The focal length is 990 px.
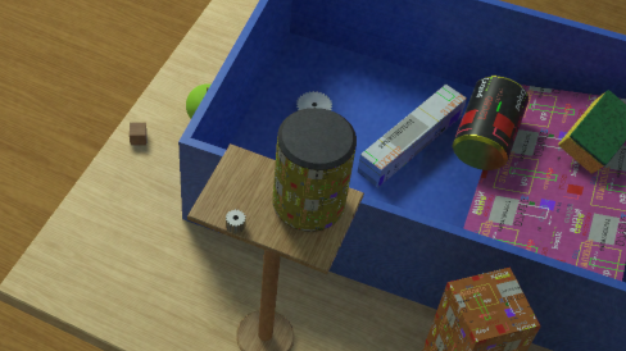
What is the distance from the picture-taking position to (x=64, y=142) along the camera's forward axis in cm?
247.1

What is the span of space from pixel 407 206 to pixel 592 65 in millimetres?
324

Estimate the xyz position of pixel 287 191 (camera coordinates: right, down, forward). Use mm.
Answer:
(-24, 15, 943)

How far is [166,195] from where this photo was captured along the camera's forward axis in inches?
53.33

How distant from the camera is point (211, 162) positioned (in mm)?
1206

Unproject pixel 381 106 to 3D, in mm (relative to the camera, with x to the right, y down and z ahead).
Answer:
(101, -102, 1478)

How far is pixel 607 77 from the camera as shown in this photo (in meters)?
1.42

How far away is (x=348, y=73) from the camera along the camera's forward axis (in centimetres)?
151.3

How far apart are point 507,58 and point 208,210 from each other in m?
0.63

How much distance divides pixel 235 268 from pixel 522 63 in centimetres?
51.4

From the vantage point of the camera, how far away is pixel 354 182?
4.560 feet

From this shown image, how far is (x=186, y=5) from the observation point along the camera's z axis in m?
2.80

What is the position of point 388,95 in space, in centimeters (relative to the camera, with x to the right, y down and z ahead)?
(11.1, -12.0, 149.2)

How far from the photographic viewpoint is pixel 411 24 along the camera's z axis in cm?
146.0

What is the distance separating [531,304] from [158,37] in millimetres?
1748

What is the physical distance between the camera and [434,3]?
1.42 meters
